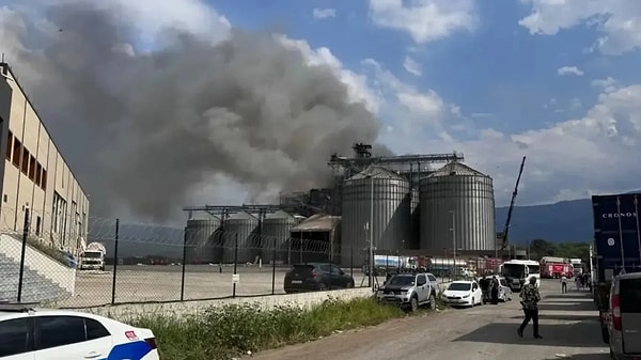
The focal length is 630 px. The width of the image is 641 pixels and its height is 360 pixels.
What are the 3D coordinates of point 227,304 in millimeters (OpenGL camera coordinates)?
(-2318, -3099, -15516)

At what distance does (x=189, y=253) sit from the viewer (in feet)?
60.8

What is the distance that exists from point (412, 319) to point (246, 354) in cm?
1147

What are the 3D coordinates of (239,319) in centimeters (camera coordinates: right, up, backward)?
(-181, -315, -1406)

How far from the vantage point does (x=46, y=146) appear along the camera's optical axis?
46500 mm

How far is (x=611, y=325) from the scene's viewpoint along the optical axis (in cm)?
1037

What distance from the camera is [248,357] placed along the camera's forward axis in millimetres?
12922

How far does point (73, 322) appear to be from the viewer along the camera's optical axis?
22.8 feet

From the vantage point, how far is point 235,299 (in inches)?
670

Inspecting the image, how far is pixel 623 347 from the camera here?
9734mm

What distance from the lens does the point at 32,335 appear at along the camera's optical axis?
21.1 ft

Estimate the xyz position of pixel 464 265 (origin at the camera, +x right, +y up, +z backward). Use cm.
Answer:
(1561, -929, -6800)

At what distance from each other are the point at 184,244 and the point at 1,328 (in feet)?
31.2

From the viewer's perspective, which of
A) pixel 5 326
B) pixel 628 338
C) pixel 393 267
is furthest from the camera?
pixel 393 267

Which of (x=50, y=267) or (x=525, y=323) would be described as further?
(x=50, y=267)

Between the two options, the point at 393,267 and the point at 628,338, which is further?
the point at 393,267

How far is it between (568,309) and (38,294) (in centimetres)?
2284

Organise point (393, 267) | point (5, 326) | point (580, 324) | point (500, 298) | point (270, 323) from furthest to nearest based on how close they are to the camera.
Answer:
point (393, 267), point (500, 298), point (580, 324), point (270, 323), point (5, 326)

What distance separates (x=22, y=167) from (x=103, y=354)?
35.4 metres

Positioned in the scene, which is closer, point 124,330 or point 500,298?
point 124,330

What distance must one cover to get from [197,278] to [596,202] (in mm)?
22035

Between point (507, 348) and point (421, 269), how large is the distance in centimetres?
3187

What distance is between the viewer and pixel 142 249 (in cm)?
1459
